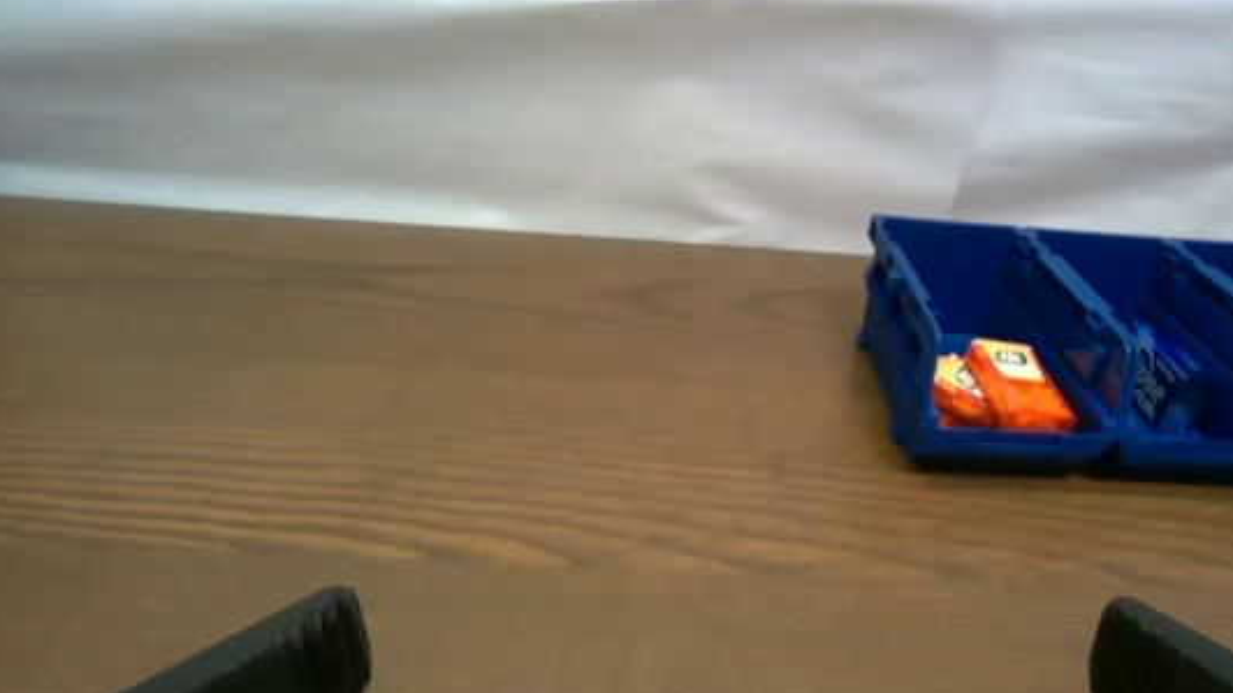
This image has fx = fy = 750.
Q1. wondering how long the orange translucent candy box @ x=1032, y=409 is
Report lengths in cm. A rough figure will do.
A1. about 5 cm

